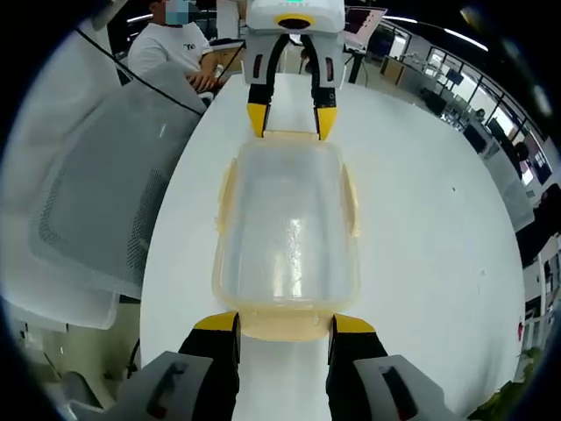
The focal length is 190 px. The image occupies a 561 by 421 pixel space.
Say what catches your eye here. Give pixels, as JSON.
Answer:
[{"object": "mesh-backed grey chair", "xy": [96, 202]}]

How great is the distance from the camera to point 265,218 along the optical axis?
20.0 centimetres

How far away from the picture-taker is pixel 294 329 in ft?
0.355

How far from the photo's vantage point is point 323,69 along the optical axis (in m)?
0.129

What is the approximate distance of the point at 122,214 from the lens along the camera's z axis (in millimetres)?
185

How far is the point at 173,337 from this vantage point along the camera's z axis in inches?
6.07

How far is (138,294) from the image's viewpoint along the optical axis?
17.2 centimetres

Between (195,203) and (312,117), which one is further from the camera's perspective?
(312,117)

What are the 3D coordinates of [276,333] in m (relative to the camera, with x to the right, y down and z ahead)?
(-0.003, 0.073, 0.108)

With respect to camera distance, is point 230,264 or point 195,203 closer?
point 230,264

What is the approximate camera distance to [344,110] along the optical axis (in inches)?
15.02

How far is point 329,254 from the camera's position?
0.597 ft

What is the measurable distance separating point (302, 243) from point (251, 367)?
5.75 inches

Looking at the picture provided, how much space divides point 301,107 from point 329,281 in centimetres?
38.1

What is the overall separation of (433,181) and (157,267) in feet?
1.702

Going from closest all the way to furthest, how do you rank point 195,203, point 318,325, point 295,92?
point 318,325 < point 195,203 < point 295,92

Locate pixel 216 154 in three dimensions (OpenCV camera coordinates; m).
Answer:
(-0.108, -0.115, 0.277)

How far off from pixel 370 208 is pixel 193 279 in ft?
0.829
